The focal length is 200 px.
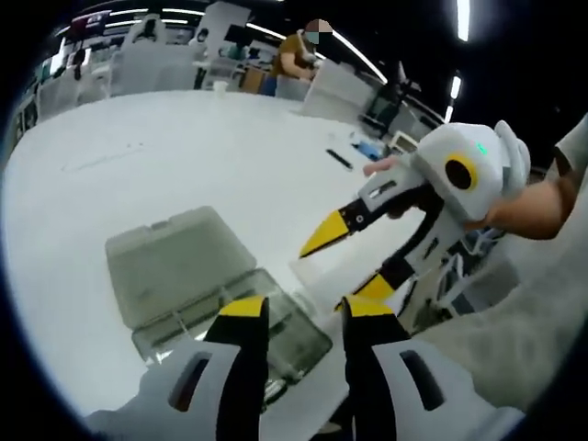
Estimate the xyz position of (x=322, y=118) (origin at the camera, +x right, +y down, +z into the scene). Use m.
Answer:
(0.127, -0.613, 1.161)

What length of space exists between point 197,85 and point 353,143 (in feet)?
8.544

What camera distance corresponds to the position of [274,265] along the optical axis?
26.7cm

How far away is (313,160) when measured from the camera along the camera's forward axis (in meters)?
0.581

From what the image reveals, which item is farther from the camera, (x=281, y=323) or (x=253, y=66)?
(x=253, y=66)

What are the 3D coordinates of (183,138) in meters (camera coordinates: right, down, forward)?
(-0.301, -0.191, 0.402)

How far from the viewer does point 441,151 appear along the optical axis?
0.100m

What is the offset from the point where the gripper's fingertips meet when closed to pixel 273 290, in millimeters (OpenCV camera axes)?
(-28, 32, 72)

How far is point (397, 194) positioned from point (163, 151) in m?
0.449

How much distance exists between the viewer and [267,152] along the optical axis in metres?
0.502

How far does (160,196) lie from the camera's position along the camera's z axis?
260 mm

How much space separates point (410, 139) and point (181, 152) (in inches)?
46.35

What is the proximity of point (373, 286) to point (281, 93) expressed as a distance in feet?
4.824

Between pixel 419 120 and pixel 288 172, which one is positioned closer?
pixel 288 172

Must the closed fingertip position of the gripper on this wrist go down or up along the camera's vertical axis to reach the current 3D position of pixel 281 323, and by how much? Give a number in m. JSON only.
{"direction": "down", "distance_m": 0.081}

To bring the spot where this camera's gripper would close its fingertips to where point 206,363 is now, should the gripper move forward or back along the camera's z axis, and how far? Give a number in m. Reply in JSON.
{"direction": "back", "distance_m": 0.074}

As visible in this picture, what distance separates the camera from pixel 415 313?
123.5 cm

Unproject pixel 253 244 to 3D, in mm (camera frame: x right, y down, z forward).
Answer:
(-72, 46, 278)

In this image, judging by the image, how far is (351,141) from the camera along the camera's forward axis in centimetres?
98.6

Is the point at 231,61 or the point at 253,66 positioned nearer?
the point at 231,61

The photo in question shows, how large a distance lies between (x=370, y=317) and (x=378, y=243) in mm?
349

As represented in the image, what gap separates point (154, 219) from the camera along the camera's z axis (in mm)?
228

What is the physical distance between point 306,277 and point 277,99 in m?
1.241

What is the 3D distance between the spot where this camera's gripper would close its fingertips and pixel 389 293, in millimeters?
70

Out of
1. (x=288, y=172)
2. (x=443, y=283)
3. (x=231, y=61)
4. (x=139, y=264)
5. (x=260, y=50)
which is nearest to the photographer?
(x=139, y=264)

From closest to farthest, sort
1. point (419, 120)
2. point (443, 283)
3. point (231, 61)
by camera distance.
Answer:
point (443, 283)
point (231, 61)
point (419, 120)

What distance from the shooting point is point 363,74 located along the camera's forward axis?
3848 millimetres
